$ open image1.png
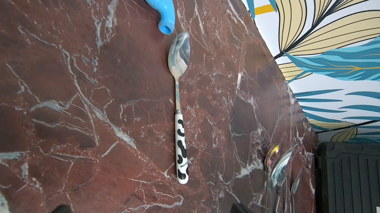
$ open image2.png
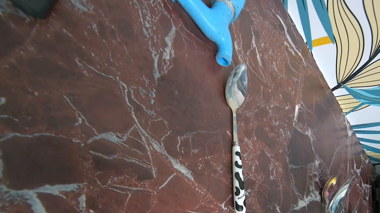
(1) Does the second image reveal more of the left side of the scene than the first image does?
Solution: Yes.
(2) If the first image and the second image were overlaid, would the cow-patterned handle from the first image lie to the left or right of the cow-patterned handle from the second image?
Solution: Left.
